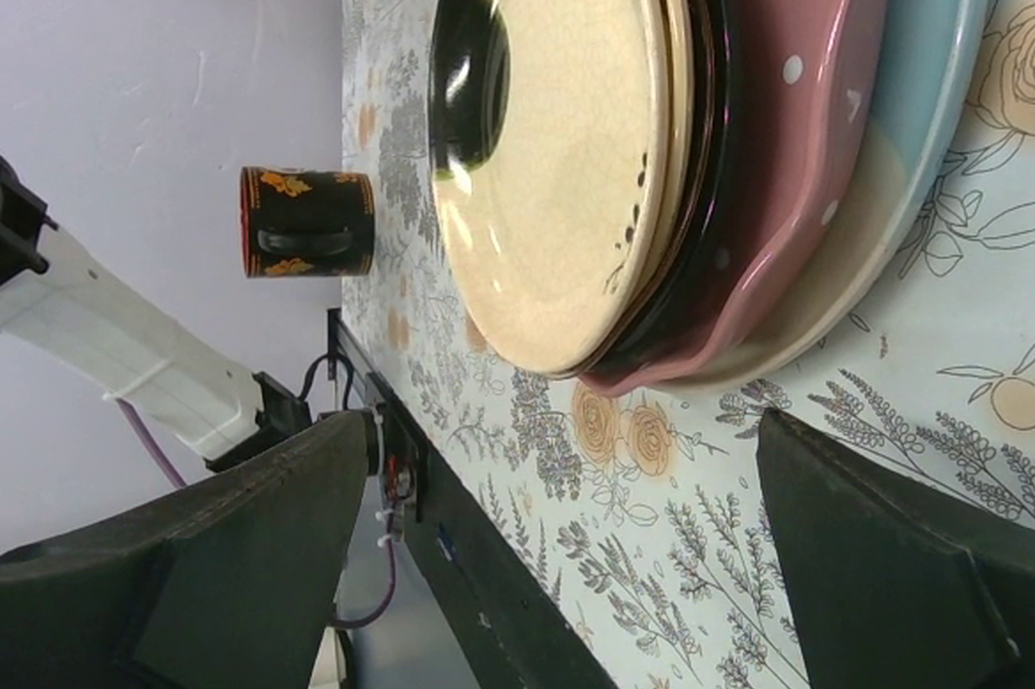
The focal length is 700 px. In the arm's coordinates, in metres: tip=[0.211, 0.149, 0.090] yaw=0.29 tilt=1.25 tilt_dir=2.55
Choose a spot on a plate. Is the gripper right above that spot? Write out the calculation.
Plate: at (550, 62)
Where the gripper would land: (828, 402)
Offset right in the picture: about -0.067 m
Offset up in the picture: about 0.102 m
Picture right, in the arm's axes = (cos(yaw), sin(yaw)) = (cos(0.29), sin(0.29)) = (0.958, 0.286)
Picture up, in the arm's axes = (-sin(yaw), cos(yaw)) = (-0.286, 0.958)
Move = offset right * picture right + offset up * picture up = -0.067 * (0.958, 0.286) + 0.102 * (-0.286, 0.958) = (-0.093, 0.079) m
Target = tip + move = (0.211, 0.149) + (-0.093, 0.079) = (0.118, 0.228) m
Length of the move = sqrt((-0.093)^2 + 0.079^2) = 0.122 m
Lined up (within 0.02 m)? 0.122 >= 0.02, so no
